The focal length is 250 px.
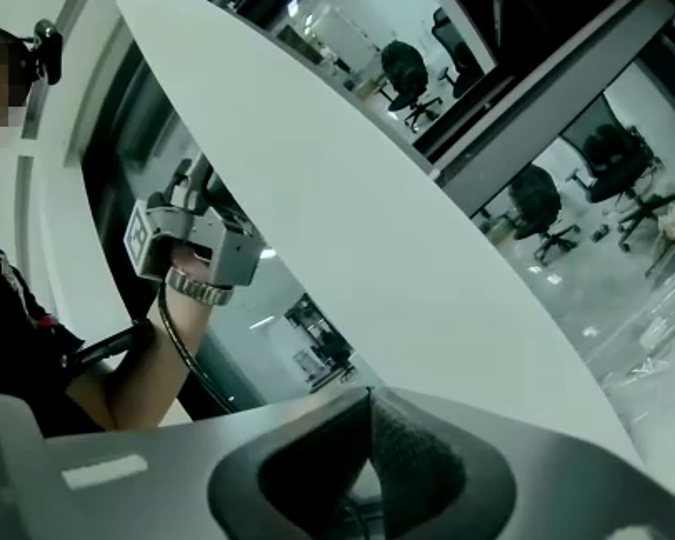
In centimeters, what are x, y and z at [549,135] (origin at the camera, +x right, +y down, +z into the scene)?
(33.7, -22.1, 29.1)

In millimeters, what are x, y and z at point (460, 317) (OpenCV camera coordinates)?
(60, 24, 113)

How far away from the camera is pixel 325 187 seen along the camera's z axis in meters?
0.135

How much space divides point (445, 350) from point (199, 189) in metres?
0.281

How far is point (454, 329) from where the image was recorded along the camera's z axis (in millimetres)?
115

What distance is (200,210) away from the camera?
259mm

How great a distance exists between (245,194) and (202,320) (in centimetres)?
20.6

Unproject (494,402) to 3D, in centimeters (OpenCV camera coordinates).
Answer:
(8.6, 7.6, 11.6)

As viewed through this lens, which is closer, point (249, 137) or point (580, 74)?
point (249, 137)

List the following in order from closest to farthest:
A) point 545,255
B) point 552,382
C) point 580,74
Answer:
1. point 552,382
2. point 580,74
3. point 545,255

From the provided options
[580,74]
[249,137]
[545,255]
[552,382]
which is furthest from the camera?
[545,255]

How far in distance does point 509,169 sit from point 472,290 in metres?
0.339

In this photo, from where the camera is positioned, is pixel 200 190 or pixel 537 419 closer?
pixel 537 419

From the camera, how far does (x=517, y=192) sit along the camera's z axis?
2.301m

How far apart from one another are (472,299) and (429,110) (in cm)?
372.7

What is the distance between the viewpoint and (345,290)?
0.136m

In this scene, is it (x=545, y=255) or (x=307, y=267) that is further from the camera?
(x=545, y=255)

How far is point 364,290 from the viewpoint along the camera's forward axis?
13.2 cm

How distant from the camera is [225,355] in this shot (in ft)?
3.068

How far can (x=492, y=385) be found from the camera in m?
0.110

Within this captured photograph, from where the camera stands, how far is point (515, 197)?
232.0 centimetres

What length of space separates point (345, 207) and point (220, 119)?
12.3 centimetres

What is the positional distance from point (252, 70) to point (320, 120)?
7.8 centimetres
